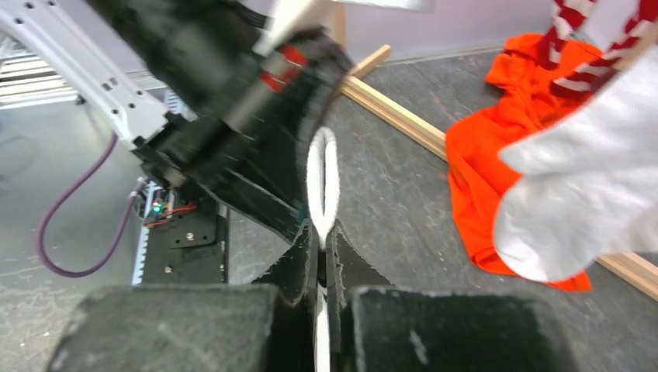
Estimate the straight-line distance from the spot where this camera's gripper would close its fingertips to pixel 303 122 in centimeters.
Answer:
5.1

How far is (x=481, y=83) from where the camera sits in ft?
2.029

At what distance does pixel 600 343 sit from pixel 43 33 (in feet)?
2.264

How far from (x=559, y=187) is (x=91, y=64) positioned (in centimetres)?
44.9

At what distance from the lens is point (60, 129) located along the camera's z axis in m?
0.627

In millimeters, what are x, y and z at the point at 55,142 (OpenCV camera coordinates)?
(-498, -81, 609)

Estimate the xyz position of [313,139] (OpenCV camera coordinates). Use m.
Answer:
(-0.007, -0.022, 0.159)

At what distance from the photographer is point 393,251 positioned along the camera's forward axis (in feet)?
1.520

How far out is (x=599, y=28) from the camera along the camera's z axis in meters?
0.664

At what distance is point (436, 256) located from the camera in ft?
1.495

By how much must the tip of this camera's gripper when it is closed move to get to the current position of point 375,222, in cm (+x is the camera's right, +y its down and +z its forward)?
(7.1, 3.4, 33.8)

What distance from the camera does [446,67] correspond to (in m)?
0.646

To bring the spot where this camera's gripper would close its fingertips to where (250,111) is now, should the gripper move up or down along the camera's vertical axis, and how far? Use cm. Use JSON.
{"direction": "up", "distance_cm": 5.0}

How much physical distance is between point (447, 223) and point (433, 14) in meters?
0.441

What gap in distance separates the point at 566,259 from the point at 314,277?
265 millimetres

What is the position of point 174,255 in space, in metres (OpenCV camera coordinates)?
(-0.216, 0.097, 0.474)

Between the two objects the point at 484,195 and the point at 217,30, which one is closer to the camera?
the point at 217,30

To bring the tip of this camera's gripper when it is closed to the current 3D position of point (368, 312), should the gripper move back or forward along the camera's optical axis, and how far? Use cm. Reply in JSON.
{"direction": "back", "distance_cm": 11.7}

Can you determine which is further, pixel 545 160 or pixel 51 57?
pixel 51 57

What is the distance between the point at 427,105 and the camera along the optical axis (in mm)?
598

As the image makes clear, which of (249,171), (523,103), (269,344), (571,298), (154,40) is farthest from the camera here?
(523,103)

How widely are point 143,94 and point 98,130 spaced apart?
313 mm

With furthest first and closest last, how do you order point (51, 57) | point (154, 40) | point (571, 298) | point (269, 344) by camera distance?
point (571, 298) → point (51, 57) → point (154, 40) → point (269, 344)

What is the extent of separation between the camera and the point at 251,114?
0.148 m

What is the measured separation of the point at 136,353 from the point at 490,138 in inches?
20.32

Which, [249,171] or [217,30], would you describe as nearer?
[217,30]

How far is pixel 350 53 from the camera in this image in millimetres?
707
